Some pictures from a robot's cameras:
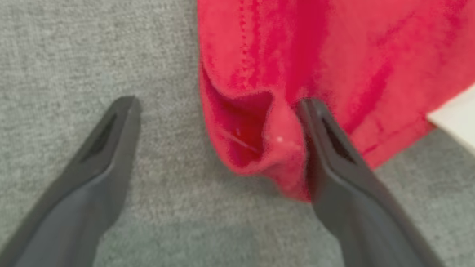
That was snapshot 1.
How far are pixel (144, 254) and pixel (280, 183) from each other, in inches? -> 1.4
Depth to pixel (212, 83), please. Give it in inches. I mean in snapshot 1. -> 3.8
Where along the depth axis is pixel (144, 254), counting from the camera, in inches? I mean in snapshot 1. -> 3.5
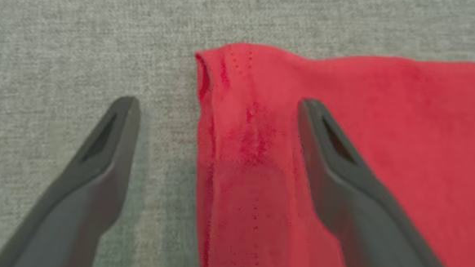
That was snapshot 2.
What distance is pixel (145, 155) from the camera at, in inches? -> 4.5
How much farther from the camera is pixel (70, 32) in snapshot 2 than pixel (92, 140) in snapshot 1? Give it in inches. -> 1.3
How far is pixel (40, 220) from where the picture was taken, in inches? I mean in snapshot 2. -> 2.7
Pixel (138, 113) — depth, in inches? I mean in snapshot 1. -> 3.6
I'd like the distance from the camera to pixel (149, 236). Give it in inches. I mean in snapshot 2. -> 4.3
